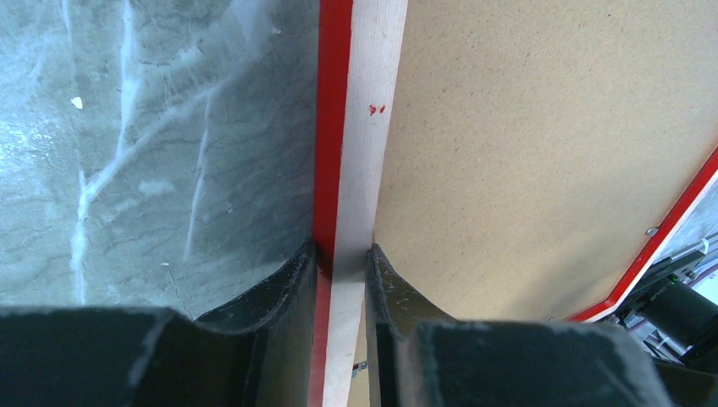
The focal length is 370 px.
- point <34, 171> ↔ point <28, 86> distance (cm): 2
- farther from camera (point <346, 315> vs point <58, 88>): point <346, 315>
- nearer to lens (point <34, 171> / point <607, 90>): point <34, 171>
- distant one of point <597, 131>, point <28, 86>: point <597, 131>
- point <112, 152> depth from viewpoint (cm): 10
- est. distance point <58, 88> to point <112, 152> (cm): 2
